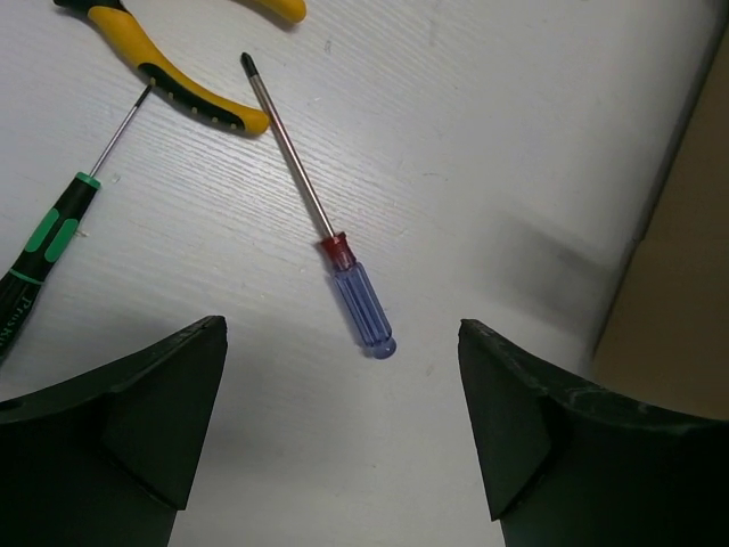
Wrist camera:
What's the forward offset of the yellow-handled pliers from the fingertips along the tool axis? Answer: 110 millimetres
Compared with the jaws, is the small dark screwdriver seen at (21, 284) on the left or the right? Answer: Left
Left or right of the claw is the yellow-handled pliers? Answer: Left
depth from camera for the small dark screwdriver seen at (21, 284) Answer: 184 millimetres
